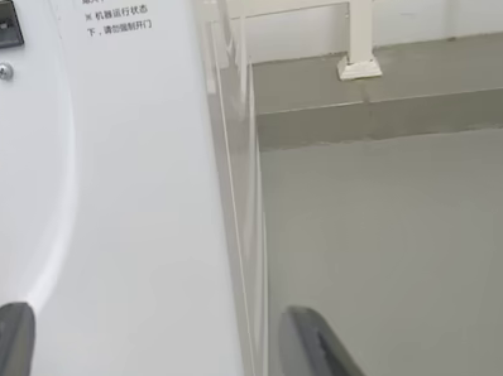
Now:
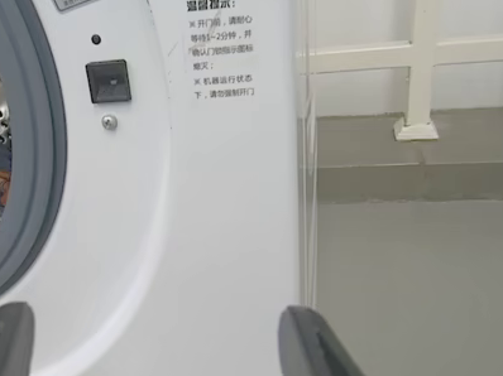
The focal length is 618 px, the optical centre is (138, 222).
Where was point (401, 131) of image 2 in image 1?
[344, 70]
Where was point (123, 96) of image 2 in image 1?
[15, 40]
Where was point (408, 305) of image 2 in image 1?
[359, 245]
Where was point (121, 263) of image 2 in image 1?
[39, 224]
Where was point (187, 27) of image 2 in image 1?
out of view
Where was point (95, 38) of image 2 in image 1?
out of view
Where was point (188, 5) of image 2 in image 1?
out of view
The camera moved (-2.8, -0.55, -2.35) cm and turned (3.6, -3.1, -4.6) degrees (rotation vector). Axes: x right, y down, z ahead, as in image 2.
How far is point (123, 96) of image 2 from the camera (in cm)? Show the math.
In image 1: (15, 40)
Lens distortion: small
Corrected for the turn = (15, 40) rotated by (-3.6, 3.1, 4.6) degrees = (64, 75)
Shift in x = 64 - 123 = -59 px
Pixels from centre = 64 - 138 = -74 px
Depth = (focal length * move right - pixels from centre * move ahead) / shift = (618 * (-2.8) - (-74) * (-2.35)) / (-59) = (-1730.4 - 173.9) / (-59) = -1904.3 / (-59) = 32.3 cm
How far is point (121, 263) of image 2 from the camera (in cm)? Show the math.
In image 1: (39, 224)
Lens distortion: small
Corrected for the turn = (39, 224) rotated by (-3.6, 3.1, 4.6) degrees = (71, 256)
Shift in x = 71 - 121 = -50 px
Pixels from centre = 71 - 138 = -67 px
Depth = (focal length * move right - pixels from centre * move ahead) / shift = (618 * (-2.8) - (-67) * (-2.35)) / (-50) = (-1730.4 - 157.45) / (-50) = -1887.85 / (-50) = 37.8 cm
